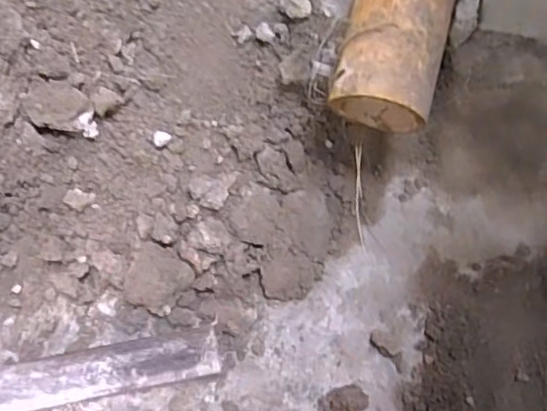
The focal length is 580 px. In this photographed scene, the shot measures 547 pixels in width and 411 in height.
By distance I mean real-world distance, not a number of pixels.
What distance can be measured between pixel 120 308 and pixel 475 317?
0.303m

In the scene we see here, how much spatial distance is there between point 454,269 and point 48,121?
1.209 ft

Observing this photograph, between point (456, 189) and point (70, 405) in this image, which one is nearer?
point (70, 405)

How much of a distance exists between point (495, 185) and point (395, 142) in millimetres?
104

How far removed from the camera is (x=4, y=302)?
1.539 ft

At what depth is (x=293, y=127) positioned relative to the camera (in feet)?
1.670

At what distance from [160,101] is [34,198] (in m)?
0.133

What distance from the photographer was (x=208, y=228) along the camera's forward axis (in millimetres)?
465

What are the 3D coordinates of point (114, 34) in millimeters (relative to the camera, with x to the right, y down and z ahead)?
(-137, -146, 503)

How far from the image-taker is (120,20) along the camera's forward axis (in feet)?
1.662

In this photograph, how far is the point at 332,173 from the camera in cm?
51.5

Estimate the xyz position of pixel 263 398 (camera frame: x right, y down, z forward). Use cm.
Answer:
(-0.9, 16.5, 48.6)

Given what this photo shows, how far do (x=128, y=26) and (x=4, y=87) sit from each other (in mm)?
116

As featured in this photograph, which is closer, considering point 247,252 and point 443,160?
point 247,252

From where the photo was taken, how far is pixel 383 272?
0.513 m

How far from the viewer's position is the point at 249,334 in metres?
0.490

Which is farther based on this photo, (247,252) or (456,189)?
(456,189)

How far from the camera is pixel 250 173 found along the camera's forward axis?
0.502 metres

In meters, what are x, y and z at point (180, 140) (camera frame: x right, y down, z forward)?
(-0.081, -0.056, 0.505)

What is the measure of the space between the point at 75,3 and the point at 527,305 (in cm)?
46.4

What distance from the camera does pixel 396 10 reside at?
40.3 cm
